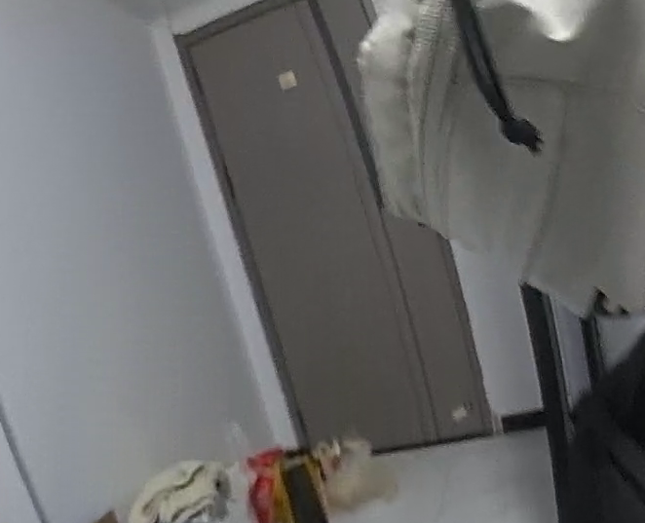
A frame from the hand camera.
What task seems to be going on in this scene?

No clear task can be made out; the view just shows a room with a closed door and some items on the floor.

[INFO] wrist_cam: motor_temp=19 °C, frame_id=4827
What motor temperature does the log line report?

The log line reports a motor temperature of 19 °C.

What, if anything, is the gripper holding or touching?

No gripper is clearly visible in the photo, and nothing can be seen being held.

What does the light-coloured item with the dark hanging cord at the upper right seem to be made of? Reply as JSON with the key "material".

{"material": "fabric"}

What's the depth to the point at 574,498?

About 0.42m from the camera.

